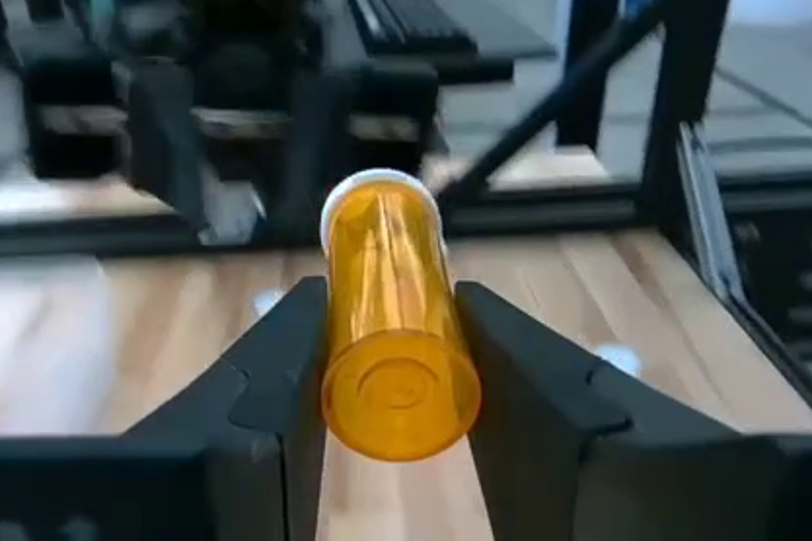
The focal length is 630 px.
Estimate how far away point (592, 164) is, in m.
0.711
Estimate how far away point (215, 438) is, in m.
0.057
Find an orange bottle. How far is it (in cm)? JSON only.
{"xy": [400, 388], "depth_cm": 8.4}
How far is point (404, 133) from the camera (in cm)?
30.6
